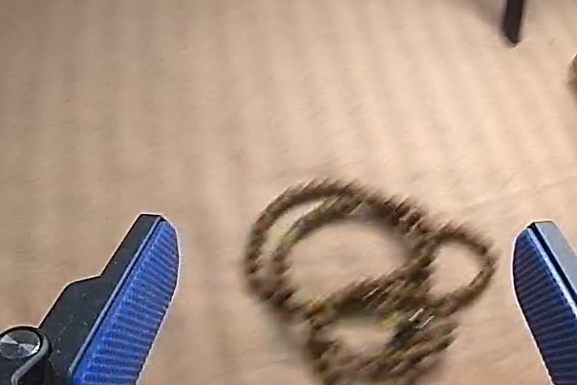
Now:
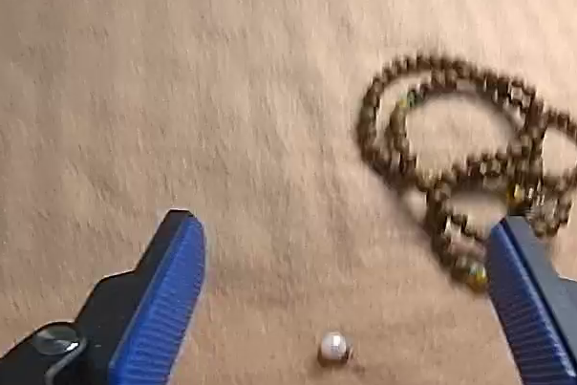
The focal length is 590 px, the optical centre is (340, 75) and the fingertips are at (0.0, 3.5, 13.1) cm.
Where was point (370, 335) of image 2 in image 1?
out of view
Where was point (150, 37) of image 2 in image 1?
[64, 181]
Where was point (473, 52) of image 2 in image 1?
[368, 175]
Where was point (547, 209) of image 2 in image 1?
[435, 329]
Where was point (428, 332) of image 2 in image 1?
out of view
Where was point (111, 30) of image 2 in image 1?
[32, 174]
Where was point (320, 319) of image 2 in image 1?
out of view
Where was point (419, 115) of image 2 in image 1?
[306, 243]
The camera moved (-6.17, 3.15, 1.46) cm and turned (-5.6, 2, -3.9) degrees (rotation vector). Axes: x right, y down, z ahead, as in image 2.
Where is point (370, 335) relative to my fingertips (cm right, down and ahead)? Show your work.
Same point in image 1: out of view, so can't triangulate
Depth: about 19.4 cm
Right of the camera: about 1.0 cm
Down from the camera: about 9.2 cm
Offset = (right, down, depth) - fingertips = (1.0, 9.2, 19.4) - (0.0, 3.5, 13.1) = (1.0, 5.7, 6.3) cm
Between the fingers? no
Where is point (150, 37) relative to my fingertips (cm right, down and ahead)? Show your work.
Same point in image 1: (64, 181)
Lens distortion: too large to triangulate
Depth: about 23.6 cm
Right of the camera: about -7.9 cm
Down from the camera: about -1.6 cm
Offset = (right, down, depth) - fingertips = (-7.9, -1.6, 23.6) - (0.0, 3.5, 13.1) = (-7.9, -5.1, 10.5) cm
Between the fingers? no
